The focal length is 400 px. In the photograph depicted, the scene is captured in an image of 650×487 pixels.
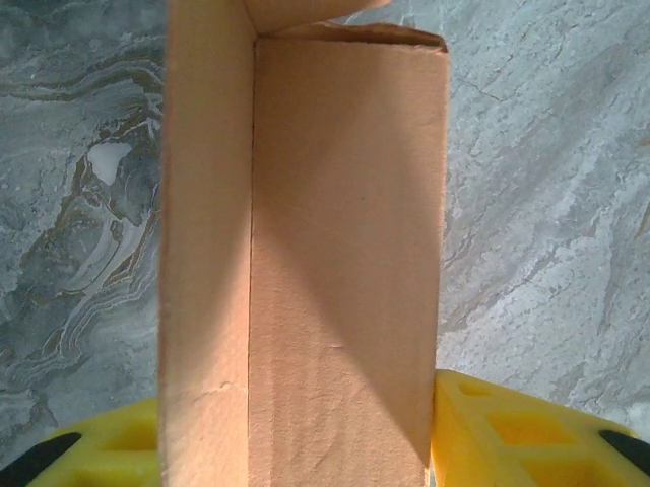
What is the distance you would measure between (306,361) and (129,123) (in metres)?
0.160

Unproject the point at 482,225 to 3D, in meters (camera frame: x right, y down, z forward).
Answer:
(0.069, -0.008, 0.180)

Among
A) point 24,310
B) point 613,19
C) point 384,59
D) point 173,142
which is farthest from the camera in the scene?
point 24,310

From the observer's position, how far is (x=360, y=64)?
79 mm

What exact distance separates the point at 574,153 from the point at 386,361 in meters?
0.149

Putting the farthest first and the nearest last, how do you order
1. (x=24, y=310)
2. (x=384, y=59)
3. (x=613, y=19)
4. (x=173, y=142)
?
(x=24, y=310) → (x=613, y=19) → (x=384, y=59) → (x=173, y=142)

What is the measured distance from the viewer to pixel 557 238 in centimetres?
17.8

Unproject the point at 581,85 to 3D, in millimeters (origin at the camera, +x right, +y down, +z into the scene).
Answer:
(111, -70, 173)

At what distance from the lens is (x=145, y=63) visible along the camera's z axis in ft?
0.604

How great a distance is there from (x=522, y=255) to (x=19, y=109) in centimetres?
24.6

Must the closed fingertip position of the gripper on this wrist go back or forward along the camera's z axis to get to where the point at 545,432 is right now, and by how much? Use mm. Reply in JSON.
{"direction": "back", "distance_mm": 26}

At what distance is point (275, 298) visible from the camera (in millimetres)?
81

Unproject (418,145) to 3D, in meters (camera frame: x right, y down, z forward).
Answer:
(0.018, -0.020, 0.080)

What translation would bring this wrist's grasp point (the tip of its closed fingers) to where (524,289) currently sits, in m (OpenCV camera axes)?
(0.087, -0.014, 0.087)

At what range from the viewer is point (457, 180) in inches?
7.06

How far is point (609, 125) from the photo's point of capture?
174mm

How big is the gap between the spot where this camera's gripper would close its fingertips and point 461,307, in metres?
0.107

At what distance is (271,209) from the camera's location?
0.081m

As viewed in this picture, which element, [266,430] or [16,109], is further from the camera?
[16,109]

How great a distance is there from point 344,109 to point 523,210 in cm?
13.1

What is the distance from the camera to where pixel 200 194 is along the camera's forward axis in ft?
0.182

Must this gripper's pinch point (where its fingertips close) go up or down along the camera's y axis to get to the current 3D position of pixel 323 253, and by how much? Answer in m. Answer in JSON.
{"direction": "up", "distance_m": 0.033}

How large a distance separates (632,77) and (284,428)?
0.659 feet

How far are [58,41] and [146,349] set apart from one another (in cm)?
15.2

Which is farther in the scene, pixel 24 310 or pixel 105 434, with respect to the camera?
pixel 24 310

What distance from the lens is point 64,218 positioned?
191mm
